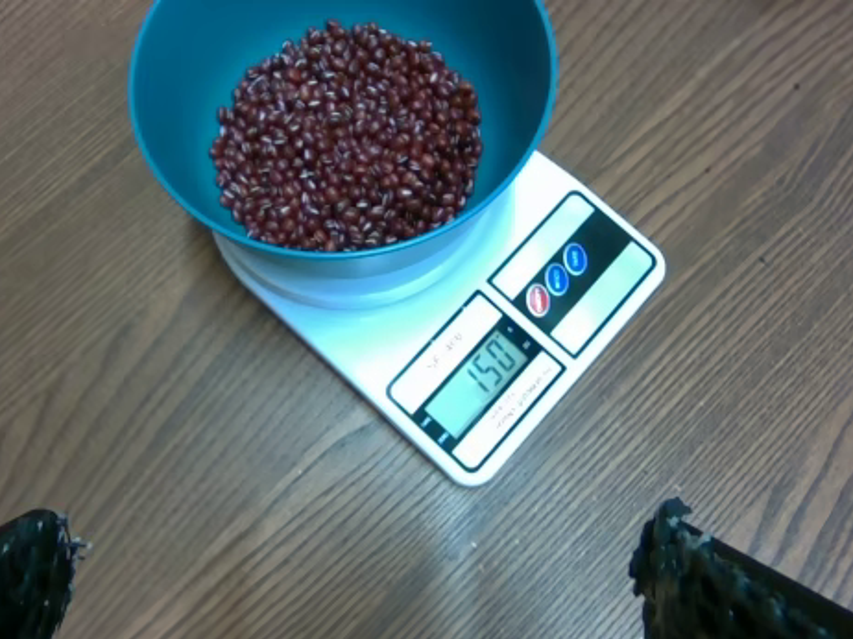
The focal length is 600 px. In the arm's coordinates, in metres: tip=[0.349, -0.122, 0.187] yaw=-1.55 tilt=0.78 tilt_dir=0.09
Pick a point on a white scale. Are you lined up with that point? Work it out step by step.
White scale: at (464, 338)
Where the gripper would land, going straight down: (389, 537)
Error right in the picture: about 0.036 m
Error up in the picture: about 0.088 m
Picture right, in the arm's axes = (cos(yaw), sin(yaw)) = (cos(-1.55), sin(-1.55)) = (0.021, -1.000)
Picture up, in the arm's axes = (-sin(yaw), cos(yaw)) = (1.000, 0.021)
Move = error right * picture right + error up * picture up = 0.036 * (0.021, -1.000) + 0.088 * (1.000, 0.021) = (0.089, -0.034) m
New position = tip + move = (0.349, -0.122) + (0.089, -0.034) = (0.438, -0.156) m
Distance to move = sqrt(0.089^2 + (-0.034)^2) = 0.095 m
Lined up (within 0.02 m)? 0.095 >= 0.02, so no
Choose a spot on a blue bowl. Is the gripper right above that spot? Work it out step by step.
Blue bowl: at (205, 37)
Where the gripper would land, going straight down: (389, 537)
Error right in the picture: about -0.080 m
Error up in the picture: about 0.216 m
Picture right, in the arm's axes = (cos(yaw), sin(yaw)) = (cos(-1.55), sin(-1.55)) = (0.021, -1.000)
Picture up, in the arm's axes = (-sin(yaw), cos(yaw)) = (1.000, 0.021)
Move = error right * picture right + error up * picture up = -0.080 * (0.021, -1.000) + 0.216 * (1.000, 0.021) = (0.214, 0.085) m
New position = tip + move = (0.349, -0.122) + (0.214, 0.085) = (0.563, -0.037) m
Distance to move = sqrt(0.214^2 + 0.085^2) = 0.230 m
Lined up (within 0.02 m)? 0.230 >= 0.02, so no
